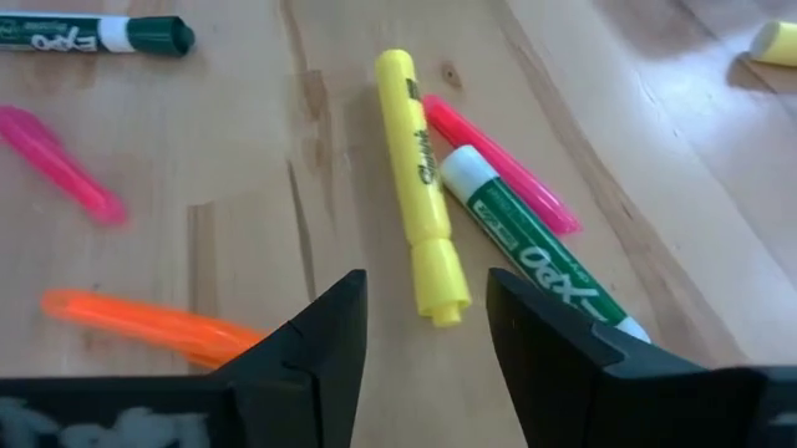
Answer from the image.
**Question:** After turning the image a quarter turn clockwise, would the green marker at 34,31 sit above or below the orange marker at 208,340?
(a) below
(b) above
**Answer:** b

**Question:** To have a horizontal scan of the image reach the orange marker at 208,340 before the green marker at 34,31, should it begin at the left or right edge?
(a) right
(b) left
**Answer:** a

**Question:** Switching sharp focus from the green marker at 34,31 to the orange marker at 208,340, should the focus distance move nearer or farther?
(a) farther
(b) nearer
**Answer:** b

**Question:** If you read the image row by row starting at the top edge, which of the orange marker at 208,340 or the green marker at 34,31 comes up first?
(a) the green marker
(b) the orange marker
**Answer:** a

**Question:** If a function returns true when its first argument is nearer the camera, does `check(the orange marker at 208,340, the green marker at 34,31)` return true?
(a) yes
(b) no
**Answer:** a

